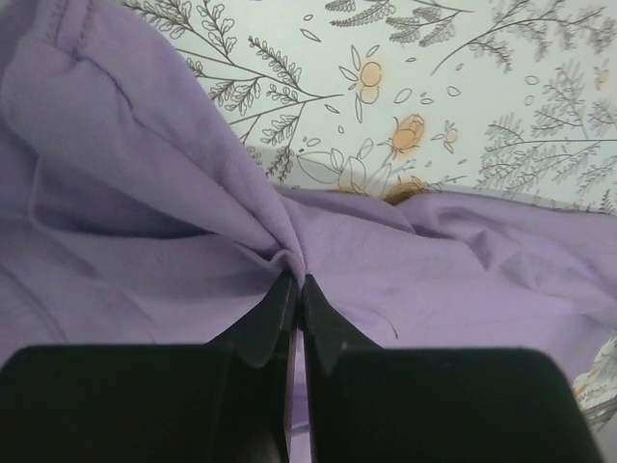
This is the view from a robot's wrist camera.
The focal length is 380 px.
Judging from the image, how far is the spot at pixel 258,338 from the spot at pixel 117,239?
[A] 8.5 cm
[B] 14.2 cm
A

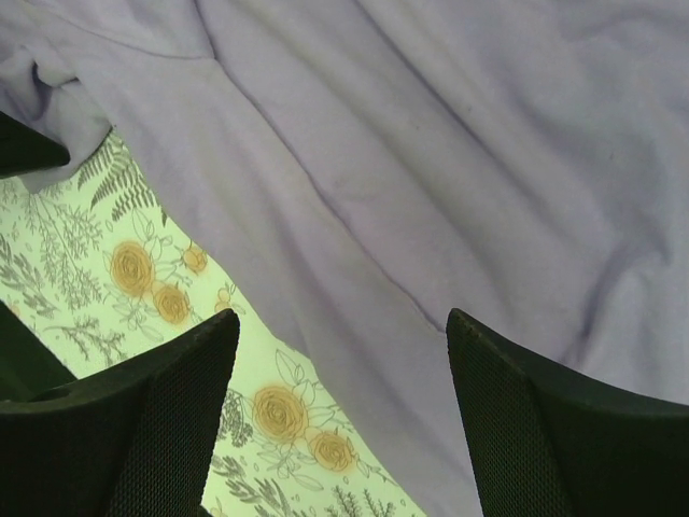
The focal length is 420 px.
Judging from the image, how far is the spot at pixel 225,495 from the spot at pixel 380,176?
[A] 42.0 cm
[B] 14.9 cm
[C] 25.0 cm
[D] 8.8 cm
C

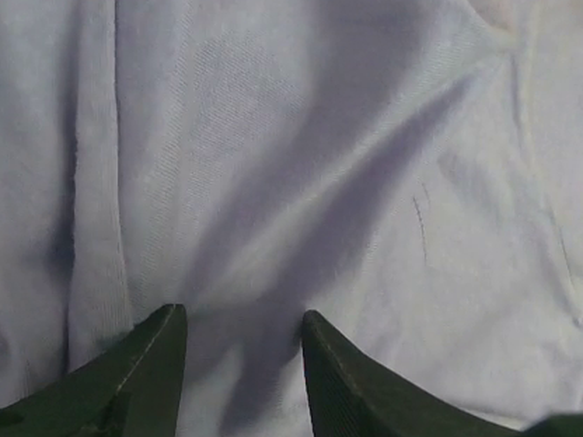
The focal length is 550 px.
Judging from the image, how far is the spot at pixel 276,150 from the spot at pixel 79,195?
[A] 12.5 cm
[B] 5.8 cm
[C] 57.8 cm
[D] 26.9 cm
B

